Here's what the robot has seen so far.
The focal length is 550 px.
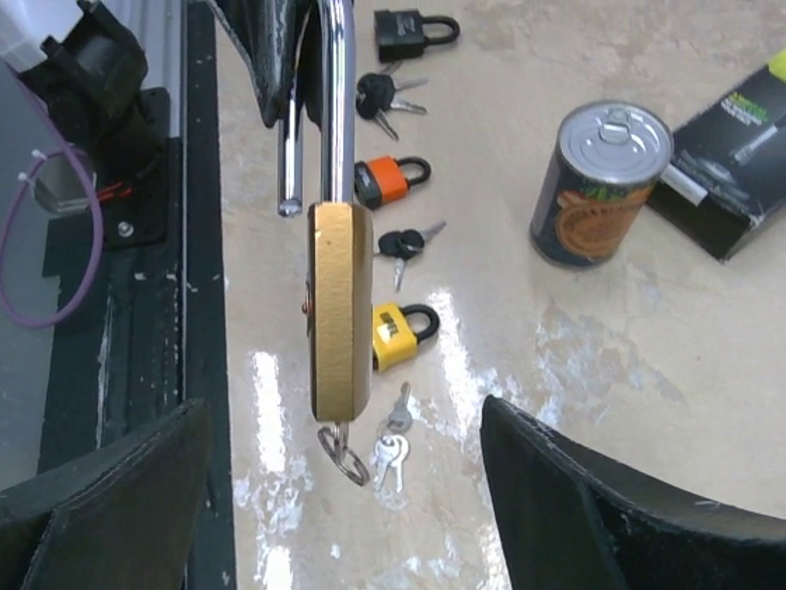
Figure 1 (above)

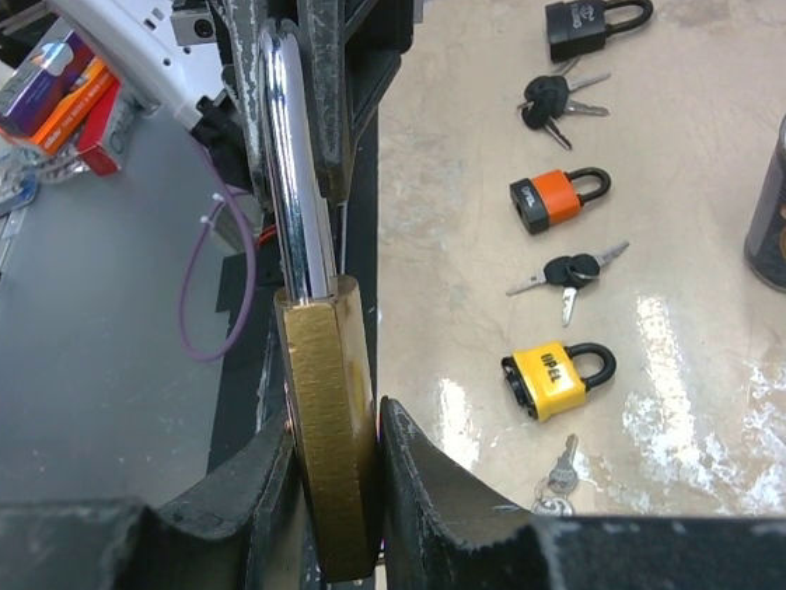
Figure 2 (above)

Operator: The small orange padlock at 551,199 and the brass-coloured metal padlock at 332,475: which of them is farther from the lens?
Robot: small orange padlock
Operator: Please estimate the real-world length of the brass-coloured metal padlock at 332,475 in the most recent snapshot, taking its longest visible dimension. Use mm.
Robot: 57
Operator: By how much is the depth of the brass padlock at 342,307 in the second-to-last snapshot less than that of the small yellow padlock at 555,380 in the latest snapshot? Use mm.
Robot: 233
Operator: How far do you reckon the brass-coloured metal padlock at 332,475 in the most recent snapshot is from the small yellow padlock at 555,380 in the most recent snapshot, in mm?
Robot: 283
